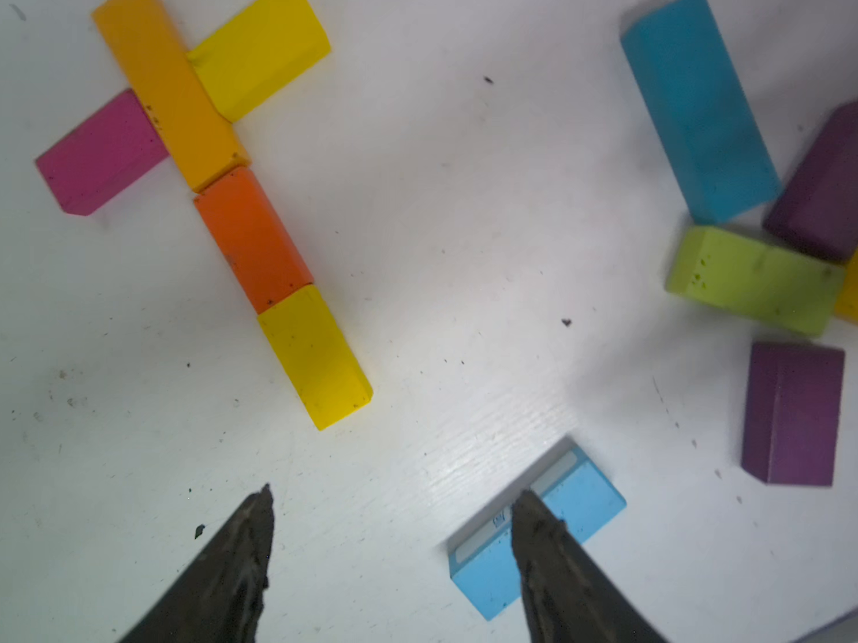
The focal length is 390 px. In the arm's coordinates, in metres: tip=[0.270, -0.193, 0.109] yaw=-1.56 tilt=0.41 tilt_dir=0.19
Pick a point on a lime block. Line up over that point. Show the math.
Lime block: pixel (754, 277)
Where the gripper would land: (410, 384)
Error right in the image: about 0.151 m
Error up in the image: about 0.050 m
Image right, in the arm's axes = (cos(yaw), sin(yaw)) = (cos(-1.56), sin(-1.56)) = (0.011, -1.000)
Image up, in the arm's axes = (-sin(yaw), cos(yaw)) = (1.000, 0.011)
Move = error right * image right + error up * image up = 0.151 * (0.011, -1.000) + 0.050 * (1.000, 0.011) = (0.052, -0.150) m
Goal = tip + move = (0.270, -0.193) + (0.052, -0.150) = (0.322, -0.343) m
Length of the move = sqrt(0.052^2 + (-0.150)^2) = 0.159 m
Lined up to begin with (within 0.02 m)? 0.159 >= 0.02, so no
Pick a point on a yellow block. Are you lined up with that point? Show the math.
Yellow block: pixel (316, 358)
Where the gripper would land: (410, 384)
Error right in the image: about -0.045 m
Error up in the image: about 0.015 m
Image right, in the arm's axes = (cos(yaw), sin(yaw)) = (cos(-1.56), sin(-1.56)) = (0.011, -1.000)
Image up, in the arm's axes = (-sin(yaw), cos(yaw)) = (1.000, 0.011)
Move = error right * image right + error up * image up = -0.045 * (0.011, -1.000) + 0.015 * (1.000, 0.011) = (0.015, 0.045) m
Goal = tip + move = (0.270, -0.193) + (0.015, 0.045) = (0.285, -0.148) m
Length of the move = sqrt(0.015^2 + 0.045^2) = 0.047 m
Lined up (within 0.02 m)? 0.047 >= 0.02, so no
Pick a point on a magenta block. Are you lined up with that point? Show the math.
Magenta block: pixel (100, 153)
Where the gripper would land: (410, 384)
Error right in the image: about -0.148 m
Error up in the image: about 0.108 m
Image right, in the arm's axes = (cos(yaw), sin(yaw)) = (cos(-1.56), sin(-1.56)) = (0.011, -1.000)
Image up, in the arm's axes = (-sin(yaw), cos(yaw)) = (1.000, 0.011)
Move = error right * image right + error up * image up = -0.148 * (0.011, -1.000) + 0.108 * (1.000, 0.011) = (0.106, 0.149) m
Goal = tip + move = (0.270, -0.193) + (0.106, 0.149) = (0.376, -0.044) m
Length of the move = sqrt(0.106^2 + 0.149^2) = 0.183 m
Lined up (within 0.02 m)? 0.183 >= 0.02, so no
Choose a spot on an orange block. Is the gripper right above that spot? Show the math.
Orange block: pixel (253, 238)
Where the gripper would land: (410, 384)
Error right in the image: about -0.073 m
Error up in the image: about 0.069 m
Image right, in the arm's axes = (cos(yaw), sin(yaw)) = (cos(-1.56), sin(-1.56)) = (0.011, -1.000)
Image up, in the arm's axes = (-sin(yaw), cos(yaw)) = (1.000, 0.011)
Move = error right * image right + error up * image up = -0.073 * (0.011, -1.000) + 0.069 * (1.000, 0.011) = (0.068, 0.074) m
Goal = tip + move = (0.270, -0.193) + (0.068, 0.074) = (0.338, -0.119) m
Length of the move = sqrt(0.068^2 + 0.074^2) = 0.100 m
Lined up (within 0.02 m)? 0.100 >= 0.02, so no
